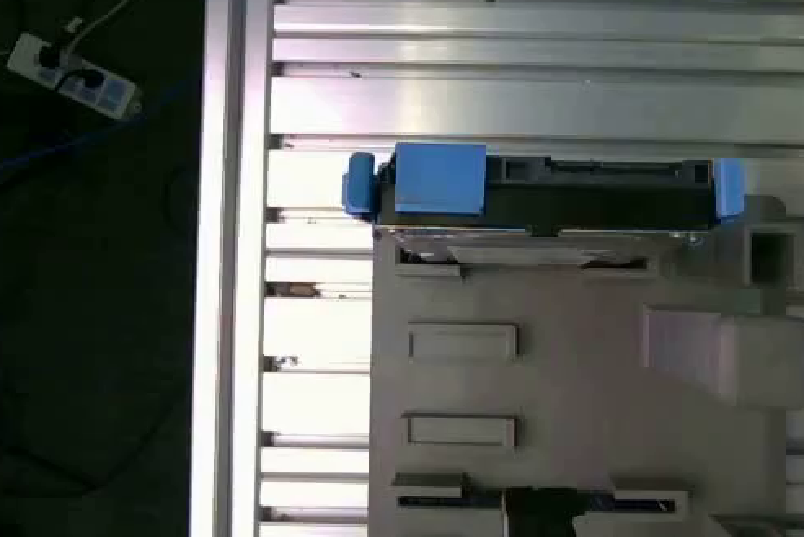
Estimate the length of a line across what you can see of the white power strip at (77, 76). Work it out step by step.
Real span ≈ 7.4 cm
Endpoints: (67, 97), (85, 61)
Span in pixels = sqrt((85 - 67)^2 + (97 - 61)^2) = 40 px
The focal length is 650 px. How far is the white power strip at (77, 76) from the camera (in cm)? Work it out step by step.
Distance = focal length * real span / span in pixels = 650 * 7.4 / 40 = 120.2 cm
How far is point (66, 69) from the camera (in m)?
1.151
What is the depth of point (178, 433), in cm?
116.6
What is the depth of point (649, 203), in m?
0.193
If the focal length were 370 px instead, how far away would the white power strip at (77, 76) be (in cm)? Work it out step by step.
Distance = focal length * real span / span in pixels = 370 * 7.4 / 40 = 68.5 cm
